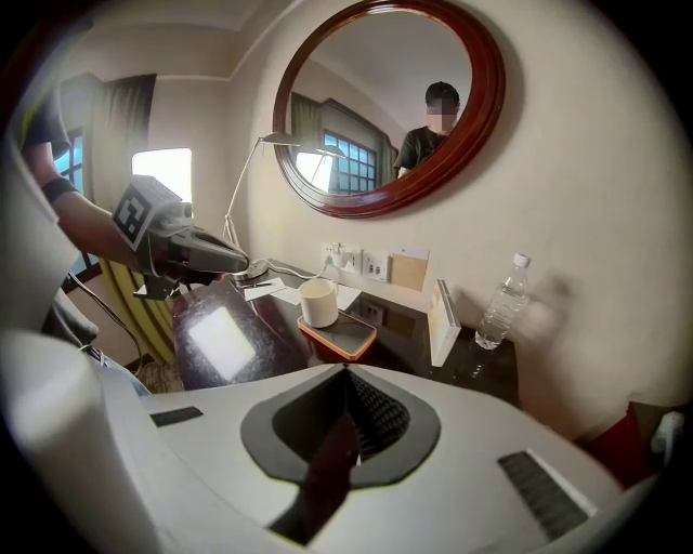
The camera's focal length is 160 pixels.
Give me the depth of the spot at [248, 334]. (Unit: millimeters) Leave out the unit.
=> 374
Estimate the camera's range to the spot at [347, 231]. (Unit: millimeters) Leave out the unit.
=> 518
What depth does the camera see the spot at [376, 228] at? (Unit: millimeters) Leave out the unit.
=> 453
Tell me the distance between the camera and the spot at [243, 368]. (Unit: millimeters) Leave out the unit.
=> 285
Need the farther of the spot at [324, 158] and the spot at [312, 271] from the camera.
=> spot at [312, 271]
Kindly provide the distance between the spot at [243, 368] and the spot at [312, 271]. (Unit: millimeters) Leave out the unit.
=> 480
